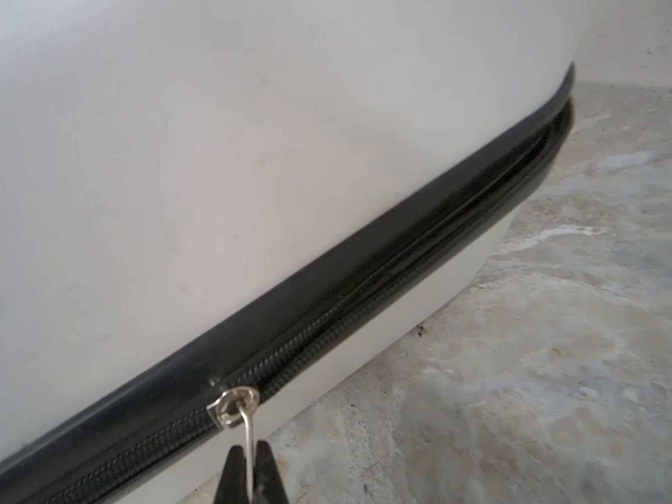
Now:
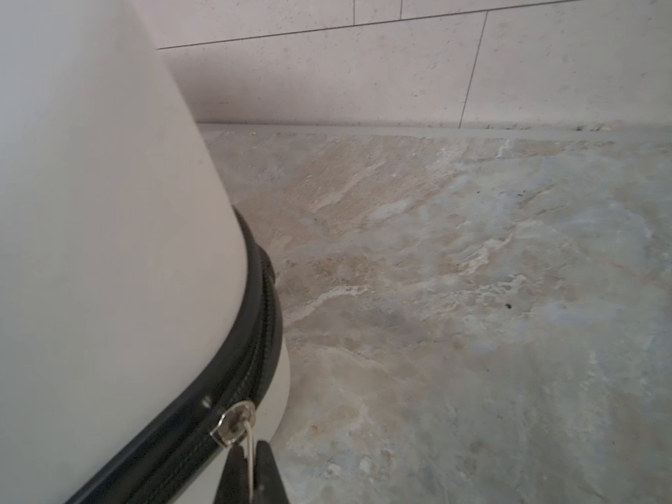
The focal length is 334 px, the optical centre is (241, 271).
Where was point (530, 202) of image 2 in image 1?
out of view
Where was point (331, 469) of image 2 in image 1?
[584, 391]
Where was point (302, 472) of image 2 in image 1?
[545, 389]
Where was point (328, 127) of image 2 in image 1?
hidden
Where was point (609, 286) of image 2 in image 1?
out of view
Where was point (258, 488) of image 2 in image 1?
on the gripper
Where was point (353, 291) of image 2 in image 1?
[585, 232]
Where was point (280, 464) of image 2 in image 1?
[518, 377]
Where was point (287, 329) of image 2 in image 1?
[503, 256]
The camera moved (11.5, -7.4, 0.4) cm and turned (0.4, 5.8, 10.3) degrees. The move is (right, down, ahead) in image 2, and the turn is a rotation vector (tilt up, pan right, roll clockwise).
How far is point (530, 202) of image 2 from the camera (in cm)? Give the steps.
Match in image 1: out of view, so can't triangulate
Estimated depth ~ 23.5 cm
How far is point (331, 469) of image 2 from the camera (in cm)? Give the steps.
Match in image 1: (584, 391)
Lens distortion: small, but non-square pixels can throw off triangulation
Estimated depth ~ 18.2 cm
